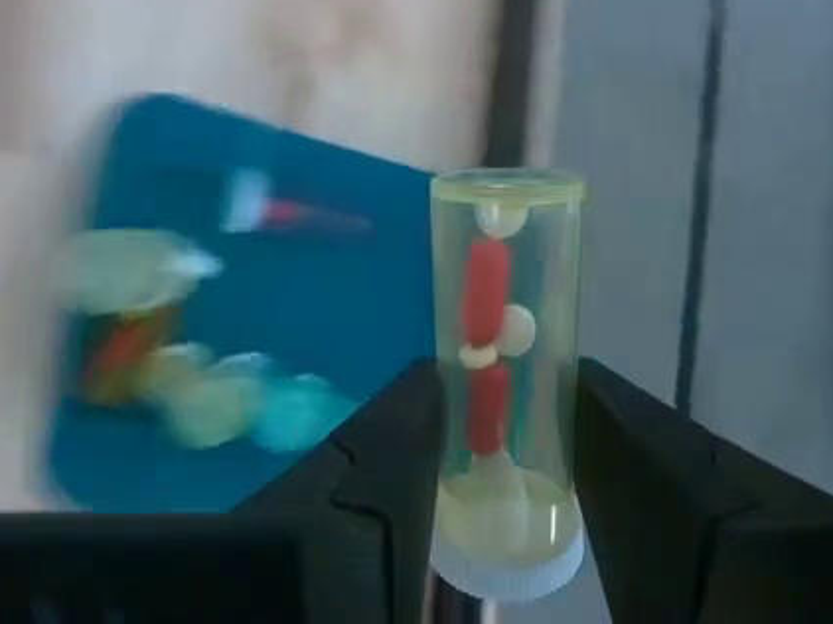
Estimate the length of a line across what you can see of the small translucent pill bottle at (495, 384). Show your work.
Physical size ≈ 1.9 cm
Opposite edges: (445, 384), (575, 384)
Apparent size = 575 - 445 = 130 px
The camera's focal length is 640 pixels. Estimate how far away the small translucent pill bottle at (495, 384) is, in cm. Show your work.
Distance from the camera = focal length · physical size / apparent size = 640 · 1.9 / 130 = 9.4 cm
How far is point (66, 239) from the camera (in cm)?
23.4
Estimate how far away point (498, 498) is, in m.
0.095
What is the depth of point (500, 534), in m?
0.095
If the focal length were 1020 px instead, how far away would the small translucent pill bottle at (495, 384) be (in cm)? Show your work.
Distance from the camera = focal length · physical size / apparent size = 1020 · 1.9 / 130 = 14.9 cm
